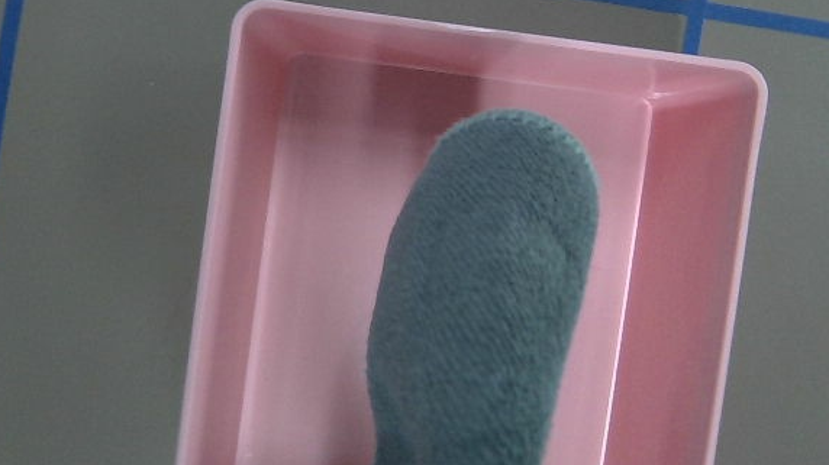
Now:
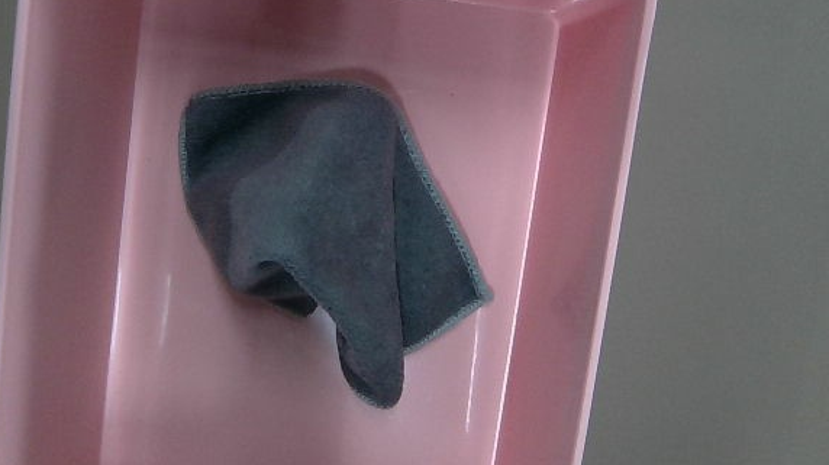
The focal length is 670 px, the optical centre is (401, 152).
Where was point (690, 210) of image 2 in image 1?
[772, 273]
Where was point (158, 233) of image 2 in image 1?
[293, 297]
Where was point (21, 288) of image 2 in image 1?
[207, 352]
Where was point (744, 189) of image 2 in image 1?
[819, 253]
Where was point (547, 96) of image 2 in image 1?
[641, 171]
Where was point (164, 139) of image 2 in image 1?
[300, 212]
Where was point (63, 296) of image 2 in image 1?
[227, 357]
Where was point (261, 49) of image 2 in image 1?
[388, 131]
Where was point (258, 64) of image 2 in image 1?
[385, 144]
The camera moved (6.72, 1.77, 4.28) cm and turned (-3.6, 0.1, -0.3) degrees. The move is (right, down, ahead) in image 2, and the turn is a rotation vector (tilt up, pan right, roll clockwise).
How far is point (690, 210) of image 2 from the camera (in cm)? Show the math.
In image 1: (772, 273)
Lens distortion: small
Without the rotation = (772, 273) rotated by (3.6, -0.1, 0.3) degrees = (766, 232)
Parallax in x = 766 − 690 = 76 px
Pixels from centre = 766 − 401 = 365 px
Depth = (focal length × move right − pixels from centre × move ahead) / parallax = (670 × 6.72 − 365 × 4.28) / 76 = (4502.4 − 1562.2) / 76 = 2940.2 / 76 = 38.7 cm
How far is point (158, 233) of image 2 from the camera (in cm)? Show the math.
In image 1: (293, 297)
Lens distortion: small
Without the rotation = (293, 297) rotated by (3.6, -0.1, 0.3) degrees = (292, 253)
Parallax in x = 292 − 158 = 134 px
Pixels from centre = 292 − 401 = -109 px
Depth = (focal length × move right − pixels from centre × move ahead) / parallax = (670 × 6.72 − (-109) × 4.28) / 134 = (4502.4 − (-466.52)) / 134 = 4968.92 / 134 = 37.1 cm
